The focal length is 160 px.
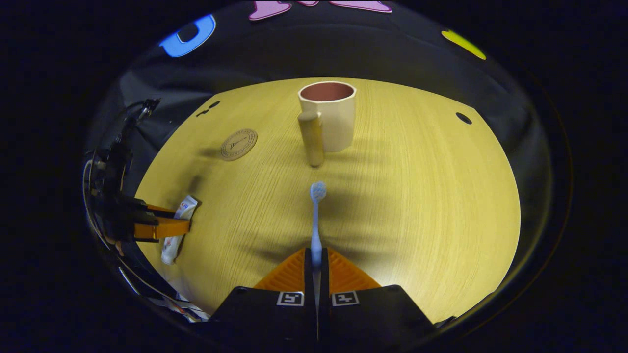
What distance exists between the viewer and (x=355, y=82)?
0.373m

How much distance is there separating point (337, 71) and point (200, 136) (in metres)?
0.476

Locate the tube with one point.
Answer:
(170, 250)

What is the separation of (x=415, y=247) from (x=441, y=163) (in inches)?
6.52

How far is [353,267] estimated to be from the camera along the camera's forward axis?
9.7 cm

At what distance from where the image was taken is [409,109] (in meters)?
0.281

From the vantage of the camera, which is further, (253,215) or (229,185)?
(229,185)

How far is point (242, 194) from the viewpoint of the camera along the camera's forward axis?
22.7cm

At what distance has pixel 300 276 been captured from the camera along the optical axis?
0.088 meters

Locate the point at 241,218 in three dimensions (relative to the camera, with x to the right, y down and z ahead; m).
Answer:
(-0.104, 0.060, 0.206)

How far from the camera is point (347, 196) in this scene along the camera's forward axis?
0.659ft

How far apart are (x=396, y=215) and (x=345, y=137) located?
14.2 centimetres

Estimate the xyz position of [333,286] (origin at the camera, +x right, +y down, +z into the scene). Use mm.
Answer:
(12, 70, 74)

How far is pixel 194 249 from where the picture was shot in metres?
0.185

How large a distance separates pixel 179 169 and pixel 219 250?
28.0 centimetres

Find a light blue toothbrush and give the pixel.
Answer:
[316,215]

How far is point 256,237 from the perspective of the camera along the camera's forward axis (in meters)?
0.188

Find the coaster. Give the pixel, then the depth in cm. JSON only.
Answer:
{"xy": [239, 144], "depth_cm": 29.2}

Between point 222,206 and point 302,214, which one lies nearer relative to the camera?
point 302,214

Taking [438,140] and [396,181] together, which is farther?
[438,140]

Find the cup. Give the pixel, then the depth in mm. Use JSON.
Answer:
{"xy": [334, 118], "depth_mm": 182}
